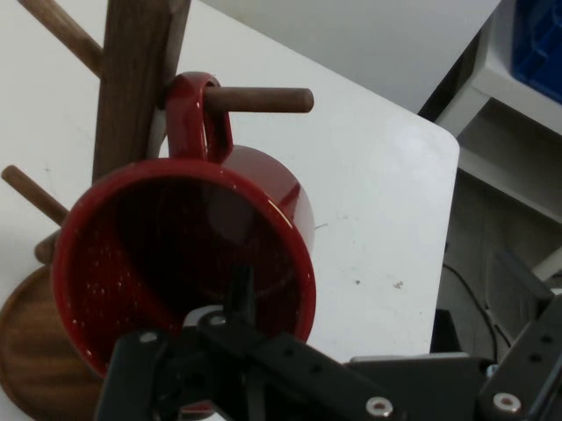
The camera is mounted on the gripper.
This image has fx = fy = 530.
What distance is there between the surface at (158, 132) and the surface at (507, 224)?
a: 225.7cm
b: 370.8cm
c: 137.3cm
Answer: c: 137.3cm
Camera-to-surface at (54, 132) range?
a: 93.3cm
b: 49.0cm
Answer: b: 49.0cm
How far is the surface at (507, 224) from me, looking through this camera?
a: 142.0cm
b: 282.8cm
Answer: a: 142.0cm
